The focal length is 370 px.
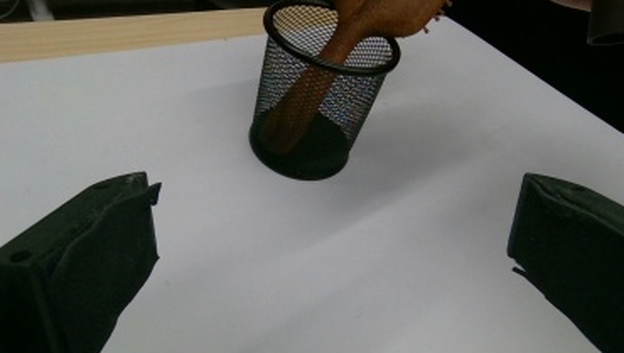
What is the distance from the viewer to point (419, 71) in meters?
0.444

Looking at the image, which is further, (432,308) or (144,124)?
(144,124)

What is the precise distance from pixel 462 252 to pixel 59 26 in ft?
1.419

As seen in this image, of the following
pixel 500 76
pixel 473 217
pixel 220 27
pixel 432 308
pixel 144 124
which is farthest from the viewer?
pixel 500 76

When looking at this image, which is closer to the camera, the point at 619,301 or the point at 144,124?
the point at 619,301

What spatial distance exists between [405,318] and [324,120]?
0.134m

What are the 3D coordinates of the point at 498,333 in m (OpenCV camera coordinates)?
(0.120, 0.101, 0.232)

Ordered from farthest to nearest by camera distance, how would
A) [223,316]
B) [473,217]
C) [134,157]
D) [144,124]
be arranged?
[473,217]
[144,124]
[134,157]
[223,316]

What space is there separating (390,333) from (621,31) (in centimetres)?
21.7

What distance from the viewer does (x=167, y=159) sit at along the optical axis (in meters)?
0.259

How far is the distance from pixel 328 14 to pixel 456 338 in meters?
0.233

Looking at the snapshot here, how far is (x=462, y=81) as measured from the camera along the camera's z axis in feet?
1.491

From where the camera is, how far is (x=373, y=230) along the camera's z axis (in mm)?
263

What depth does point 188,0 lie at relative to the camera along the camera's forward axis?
1783 mm

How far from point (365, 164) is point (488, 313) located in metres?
0.141

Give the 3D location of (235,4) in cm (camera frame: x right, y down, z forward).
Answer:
(-19.3, -43.3, 92.9)

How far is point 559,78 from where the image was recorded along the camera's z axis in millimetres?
605

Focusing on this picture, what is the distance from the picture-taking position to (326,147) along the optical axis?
0.859 feet

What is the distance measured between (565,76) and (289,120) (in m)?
0.567

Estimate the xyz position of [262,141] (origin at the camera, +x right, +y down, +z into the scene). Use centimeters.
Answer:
(-3.7, -2.6, 27.5)

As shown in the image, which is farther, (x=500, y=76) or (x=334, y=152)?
(x=500, y=76)

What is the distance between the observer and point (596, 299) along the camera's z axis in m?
0.067

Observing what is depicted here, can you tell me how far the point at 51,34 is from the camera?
35.6 cm
